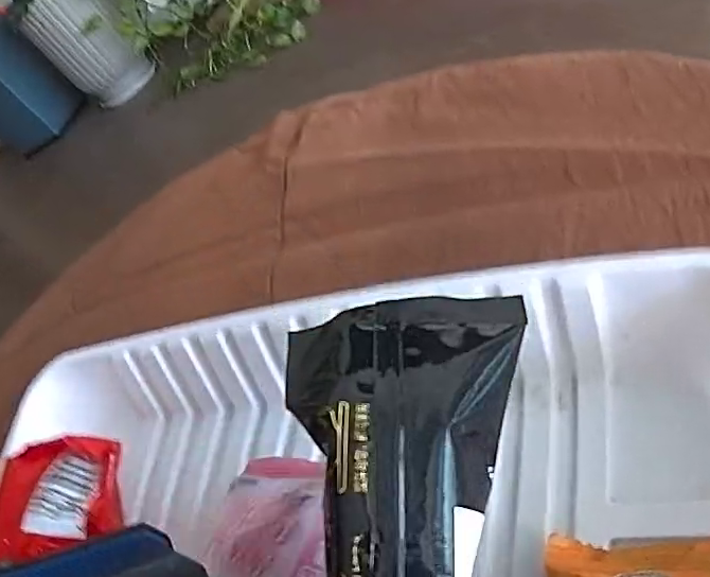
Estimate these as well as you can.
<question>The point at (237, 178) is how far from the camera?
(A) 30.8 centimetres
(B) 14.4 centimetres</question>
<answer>(A)</answer>
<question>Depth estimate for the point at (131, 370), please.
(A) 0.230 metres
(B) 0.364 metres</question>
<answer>(A)</answer>
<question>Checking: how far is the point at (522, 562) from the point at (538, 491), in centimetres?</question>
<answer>1.8 centimetres</answer>
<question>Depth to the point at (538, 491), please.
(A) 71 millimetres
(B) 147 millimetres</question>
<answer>(B)</answer>
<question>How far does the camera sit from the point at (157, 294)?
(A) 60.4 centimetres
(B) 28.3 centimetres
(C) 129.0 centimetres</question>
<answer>(B)</answer>
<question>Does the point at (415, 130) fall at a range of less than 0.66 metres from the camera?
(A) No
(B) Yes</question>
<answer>(B)</answer>
